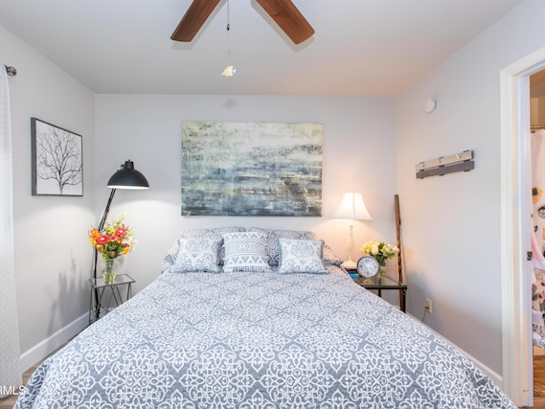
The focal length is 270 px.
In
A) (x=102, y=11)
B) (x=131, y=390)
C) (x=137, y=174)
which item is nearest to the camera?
(x=131, y=390)

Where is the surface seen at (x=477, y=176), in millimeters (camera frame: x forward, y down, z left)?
(2118, -211, -1543)

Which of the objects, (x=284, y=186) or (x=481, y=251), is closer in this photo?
(x=481, y=251)

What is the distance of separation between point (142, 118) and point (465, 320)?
3.68 metres

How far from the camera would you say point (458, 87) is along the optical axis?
2.32 metres

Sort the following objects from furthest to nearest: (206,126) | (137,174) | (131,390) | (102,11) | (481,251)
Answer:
(206,126)
(137,174)
(481,251)
(102,11)
(131,390)

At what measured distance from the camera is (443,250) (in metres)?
2.49

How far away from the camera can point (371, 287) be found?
2.52m

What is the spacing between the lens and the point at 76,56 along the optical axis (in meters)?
2.30

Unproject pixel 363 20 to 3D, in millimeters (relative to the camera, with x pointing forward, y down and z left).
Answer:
(1871, -1246, -612)

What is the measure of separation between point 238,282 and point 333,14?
1.96 m

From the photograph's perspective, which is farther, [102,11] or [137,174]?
[137,174]

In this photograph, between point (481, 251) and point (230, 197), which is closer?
point (481, 251)

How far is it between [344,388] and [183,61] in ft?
8.55

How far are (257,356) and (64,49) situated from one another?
273cm

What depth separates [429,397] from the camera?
107cm

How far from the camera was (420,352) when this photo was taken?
1143 millimetres

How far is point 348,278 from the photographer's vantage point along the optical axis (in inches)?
90.7

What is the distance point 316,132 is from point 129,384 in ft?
9.23

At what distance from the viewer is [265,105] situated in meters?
3.15

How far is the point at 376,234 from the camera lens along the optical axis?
10.6 ft

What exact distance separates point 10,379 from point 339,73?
3.53 metres

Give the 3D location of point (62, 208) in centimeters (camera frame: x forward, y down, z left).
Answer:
(252, 4, 199)
